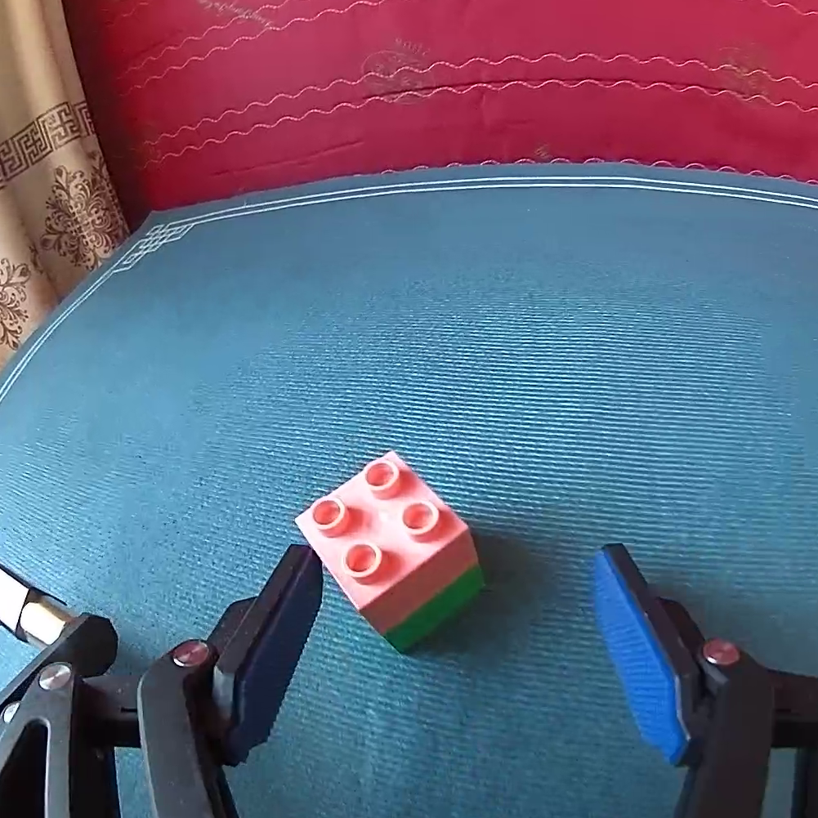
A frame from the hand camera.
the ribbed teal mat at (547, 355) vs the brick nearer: the brick
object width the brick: 3 centimetres
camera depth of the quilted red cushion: 33 centimetres
